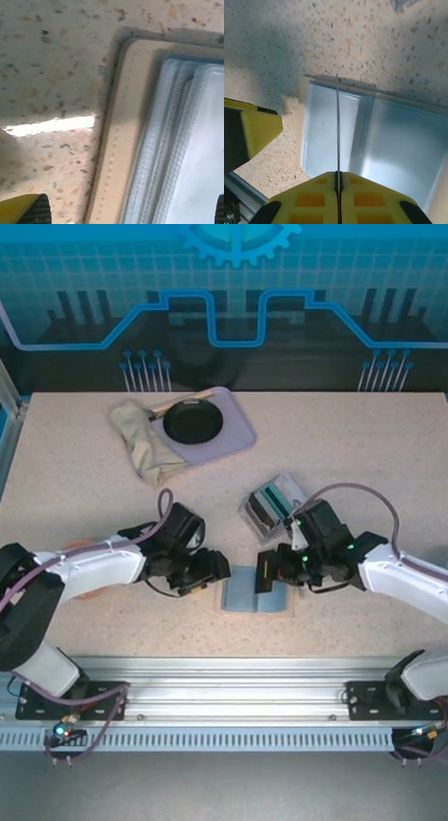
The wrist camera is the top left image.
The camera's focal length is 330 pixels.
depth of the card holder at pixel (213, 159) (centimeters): 12.6
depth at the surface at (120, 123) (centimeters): 11.5
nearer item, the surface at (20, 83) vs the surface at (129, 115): surface at (20, 83)
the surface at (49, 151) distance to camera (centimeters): 10.6
